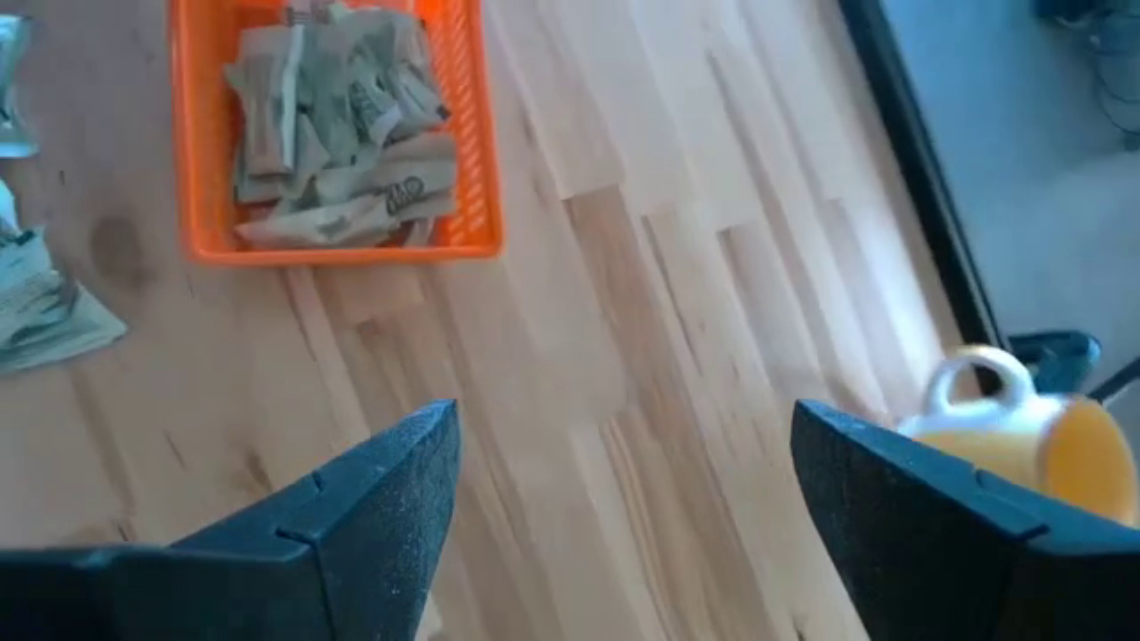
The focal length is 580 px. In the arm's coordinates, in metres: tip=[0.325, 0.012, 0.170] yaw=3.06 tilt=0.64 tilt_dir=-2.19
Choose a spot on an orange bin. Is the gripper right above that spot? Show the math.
Orange bin: pixel (211, 50)
Going straight down, the gripper lands at: (462, 424)
Offset right in the image ≈ -0.114 m
Offset up in the image ≈ 0.148 m
Image right, in the arm's axes = (cos(yaw), sin(yaw)) = (cos(3.06), sin(3.06)) = (-0.997, 0.082)
Image up, in the arm's axes = (-sin(yaw), cos(yaw)) = (-0.082, -0.997)
Move = offset right × image right + offset up × image up = -0.114 × (-0.997, 0.082) + 0.148 × (-0.082, -0.997) = (0.102, -0.157) m
New position = tip + move = (0.325, 0.012) + (0.102, -0.157) = (0.427, -0.145) m
Length of the move = √(0.102² + (-0.157)²) = 0.187 m
Lined up (within 0.02 m)? 0.187 ≥ 0.02, so no
